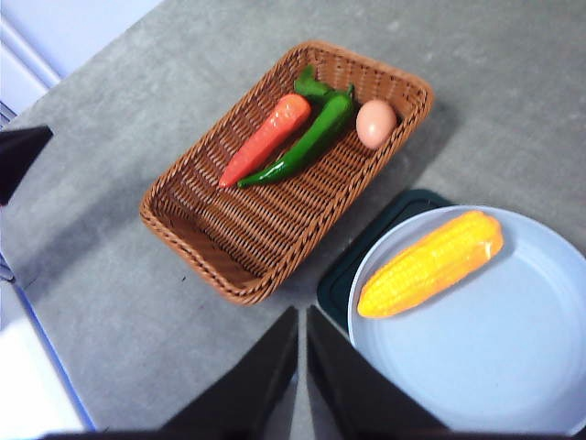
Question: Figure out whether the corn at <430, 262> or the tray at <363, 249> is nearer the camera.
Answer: Between the corn at <430, 262> and the tray at <363, 249>, the nearer to the camera turns out to be the corn.

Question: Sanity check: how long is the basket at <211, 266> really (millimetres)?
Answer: Lengthwise, the basket at <211, 266> comes in at around 287 millimetres.

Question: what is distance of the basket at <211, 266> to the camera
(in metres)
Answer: The camera is separated from the basket at <211, 266> by 0.378 metres.

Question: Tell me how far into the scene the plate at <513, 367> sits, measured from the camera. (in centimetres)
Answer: The distance from the camera to the plate at <513, 367> is 32.3 centimetres.

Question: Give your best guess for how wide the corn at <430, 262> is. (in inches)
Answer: In reality, the corn at <430, 262> is 1.8 inches wide.

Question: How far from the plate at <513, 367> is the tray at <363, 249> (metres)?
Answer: Measured point to point, the tray at <363, 249> and the plate at <513, 367> are 0.157 metres apart.

